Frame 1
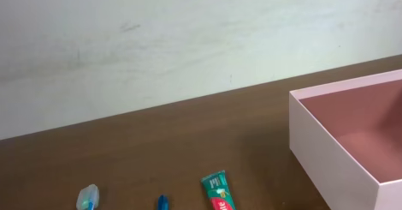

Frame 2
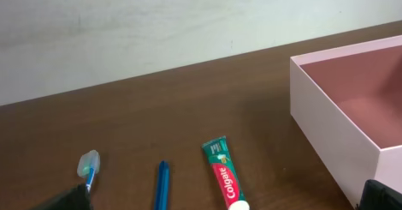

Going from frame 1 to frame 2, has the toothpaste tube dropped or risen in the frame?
risen
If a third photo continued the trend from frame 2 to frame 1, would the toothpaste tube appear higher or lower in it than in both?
lower
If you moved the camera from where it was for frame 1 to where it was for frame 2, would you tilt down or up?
down
